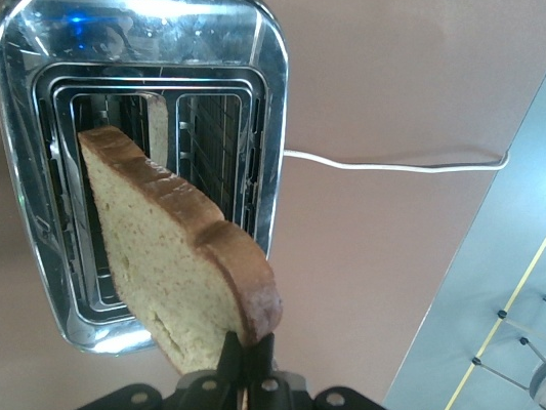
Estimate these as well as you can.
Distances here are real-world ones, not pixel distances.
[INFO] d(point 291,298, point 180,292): 46.0 cm
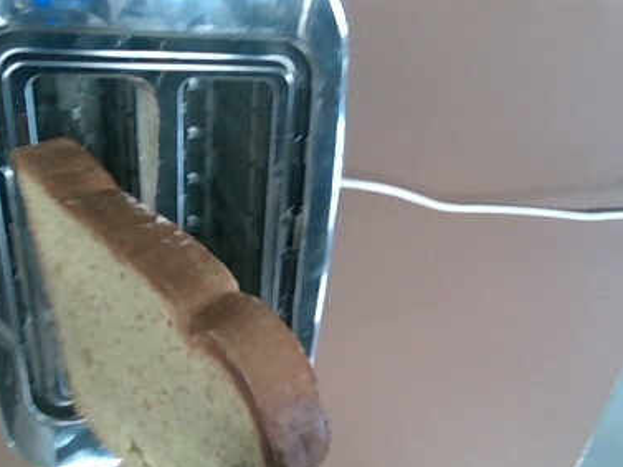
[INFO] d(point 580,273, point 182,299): 56.5 cm
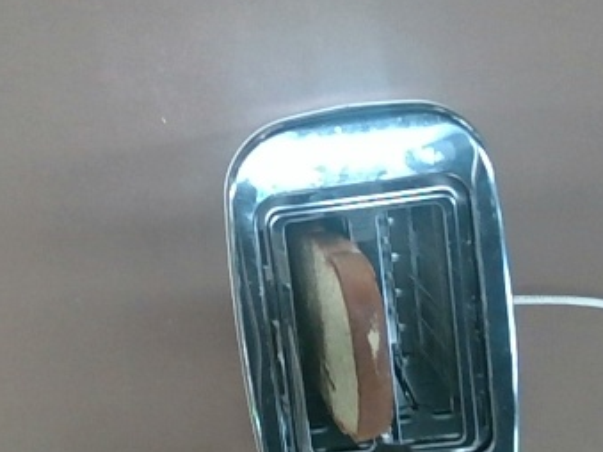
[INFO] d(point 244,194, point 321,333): 9.2 cm
